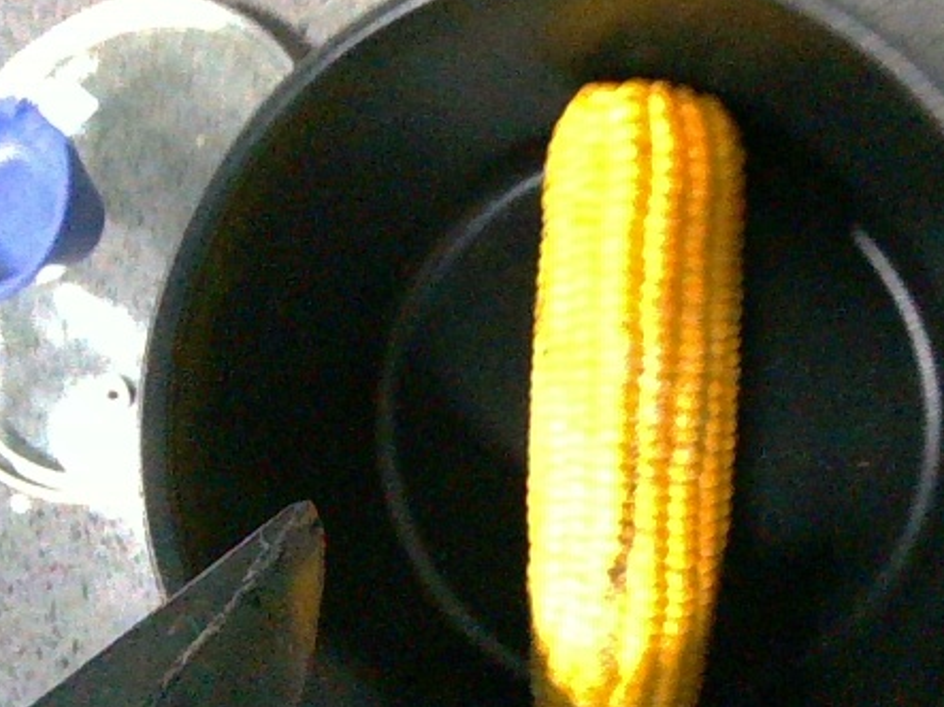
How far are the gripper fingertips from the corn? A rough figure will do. 0.08 m
